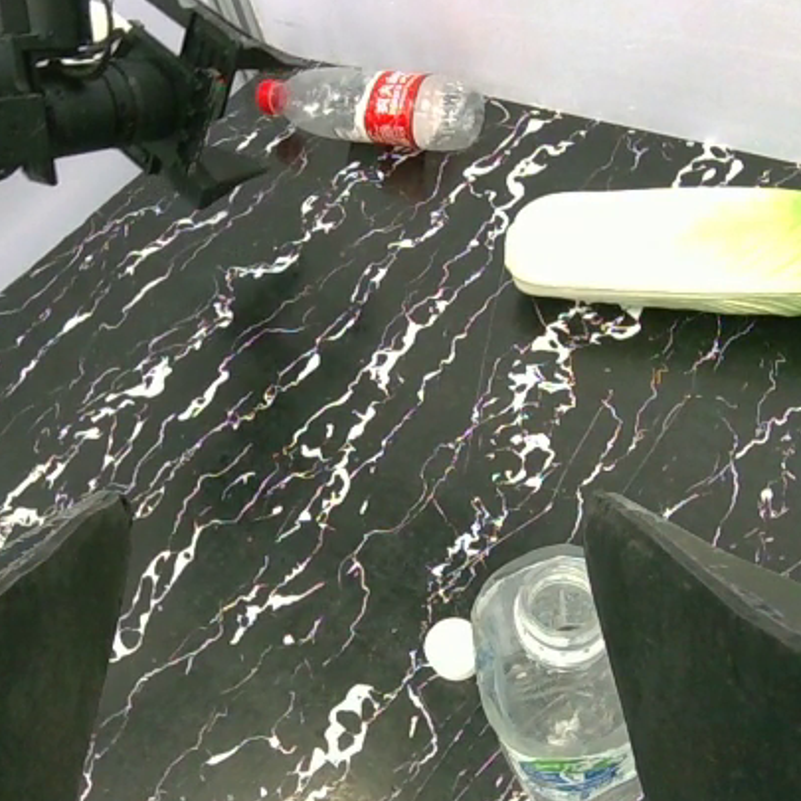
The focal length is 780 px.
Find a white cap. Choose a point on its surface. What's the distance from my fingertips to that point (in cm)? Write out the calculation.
Where the fingertips would meet: at (360, 516), depth ≈ 14.9 cm
White cap: at (447, 645), depth ≈ 41.8 cm
Forward = object depth - fingertip depth = 41.8 - 14.9 = 26.9 cm
Right of the fingertips ≈ 4.4 cm
Down from the fingertips ≈ 10.5 cm
Straight-line distance = √(forward² + right² + down²) = √(26.9² + 4.4² + 10.5²) = 29.2 cm
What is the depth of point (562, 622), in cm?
23.5
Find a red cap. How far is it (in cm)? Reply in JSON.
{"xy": [271, 91], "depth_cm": 75.2}
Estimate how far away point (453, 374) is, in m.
0.545
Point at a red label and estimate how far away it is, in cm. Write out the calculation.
Position in the image: (390, 109)
Edges: (388, 145), (397, 73)
Size in pixels = √((397 - 388)² + (145 - 73)²) = 73 px
True size ≈ 6.1 cm
Depth = focal length · true size / size in pixels = 780 · 6.1 / 73 = 65.2 cm
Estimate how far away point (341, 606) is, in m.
0.463
